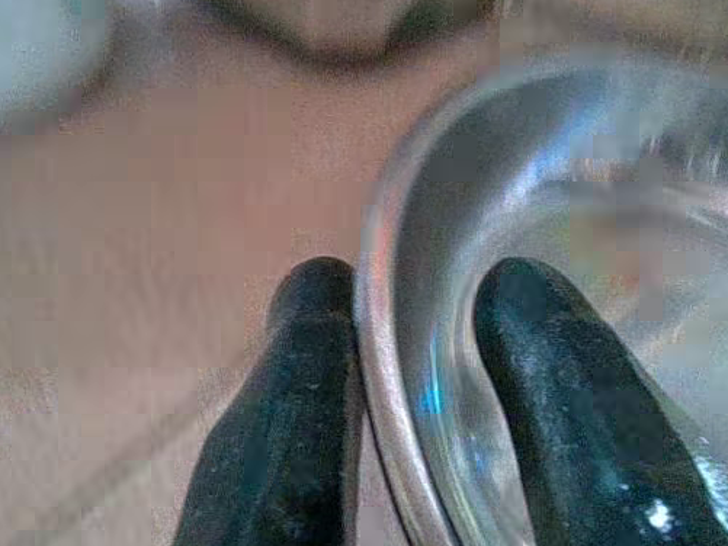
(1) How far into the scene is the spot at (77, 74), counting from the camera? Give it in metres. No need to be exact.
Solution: 0.17 metres
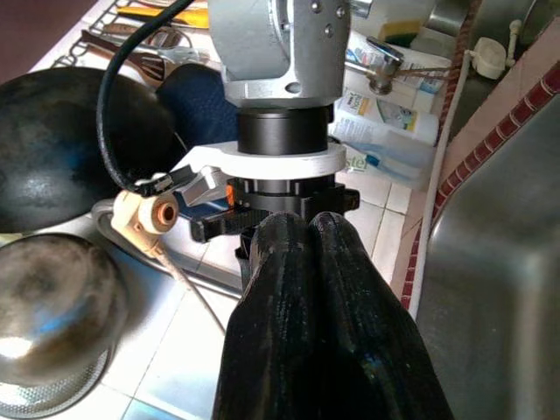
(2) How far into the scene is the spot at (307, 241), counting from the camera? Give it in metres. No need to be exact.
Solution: 0.08 metres
